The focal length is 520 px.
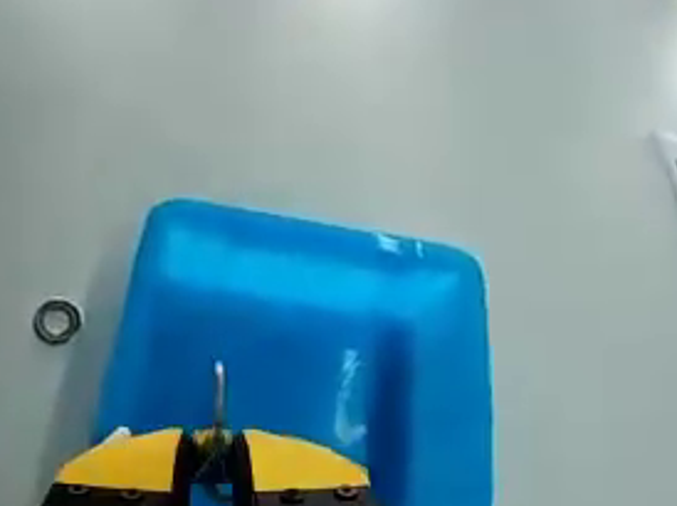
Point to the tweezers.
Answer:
(221,398)

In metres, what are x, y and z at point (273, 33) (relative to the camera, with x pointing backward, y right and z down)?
(-0.310, -0.038, -0.140)

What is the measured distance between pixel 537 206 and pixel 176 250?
217 millimetres

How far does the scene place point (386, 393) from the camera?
211mm

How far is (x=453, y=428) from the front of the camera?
0.178 m

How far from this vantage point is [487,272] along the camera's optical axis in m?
0.262

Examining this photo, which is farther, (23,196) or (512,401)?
(512,401)

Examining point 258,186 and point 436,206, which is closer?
point 258,186

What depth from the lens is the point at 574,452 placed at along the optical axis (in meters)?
0.226

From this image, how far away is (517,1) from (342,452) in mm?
433

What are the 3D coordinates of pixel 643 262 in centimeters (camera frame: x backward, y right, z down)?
(-30.7, 20.6, 1.2)

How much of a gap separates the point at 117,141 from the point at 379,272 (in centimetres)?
14.3

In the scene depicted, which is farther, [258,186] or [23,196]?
[258,186]

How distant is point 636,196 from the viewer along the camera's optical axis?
33.9 centimetres

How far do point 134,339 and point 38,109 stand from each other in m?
0.162

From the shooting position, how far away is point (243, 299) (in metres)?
0.206

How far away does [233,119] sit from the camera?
0.263 m

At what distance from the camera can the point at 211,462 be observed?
118 millimetres
